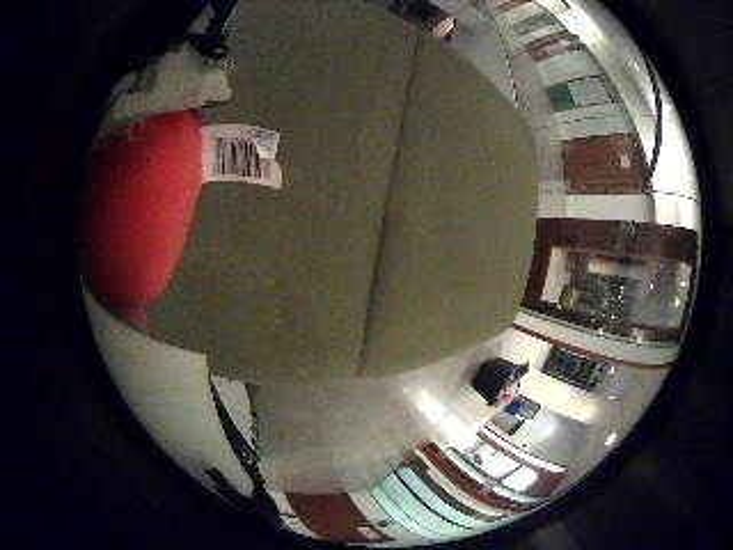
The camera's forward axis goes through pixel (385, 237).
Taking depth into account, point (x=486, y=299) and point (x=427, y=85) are 46.0cm apart.
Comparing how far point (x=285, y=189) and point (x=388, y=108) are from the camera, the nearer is point (x=285, y=189).
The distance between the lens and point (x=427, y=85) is 23.8cm.
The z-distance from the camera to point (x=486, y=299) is 35.7cm.
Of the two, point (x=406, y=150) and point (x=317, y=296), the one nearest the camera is point (x=317, y=296).
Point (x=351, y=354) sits 21.6cm from the camera.
